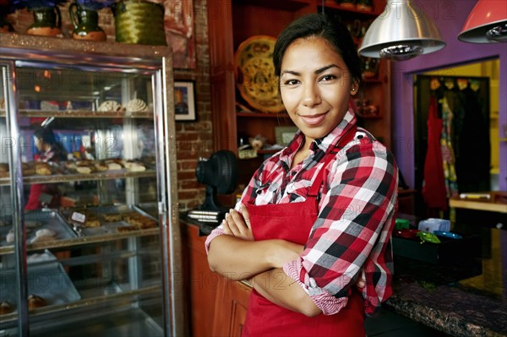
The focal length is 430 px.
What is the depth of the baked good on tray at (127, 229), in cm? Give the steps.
Opposite edges: (116, 229), (138, 228)
True span ~ 14.3 cm
Span in the image = sqrt((138 - 116)**2 + (229 - 228)**2) = 22 px
Depth = focal length * true span / span in the image = 430 * 14.3 / 22 = 279.5 cm
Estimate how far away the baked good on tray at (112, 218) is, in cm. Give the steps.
Opposite edges: (103, 218), (121, 217)
True span ~ 12.4 cm
Span in the image = sqrt((121 - 103)**2 + (218 - 217)**2) = 18 px
Depth = focal length * true span / span in the image = 430 * 12.4 / 18 = 296.2 cm
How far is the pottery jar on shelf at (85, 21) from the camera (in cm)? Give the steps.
Opposite edges: (76, 1), (76, 39)
True span ~ 23.7 cm
Span in the image = 39 - 1 = 38 px
Depth = focal length * true span / span in the image = 430 * 23.7 / 38 = 268.2 cm
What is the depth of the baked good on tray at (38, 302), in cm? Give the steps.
Opposite edges: (27, 302), (47, 302)
True span ~ 11.3 cm
Span in the image = 47 - 27 = 20 px
Depth = focal length * true span / span in the image = 430 * 11.3 / 20 = 242.9 cm
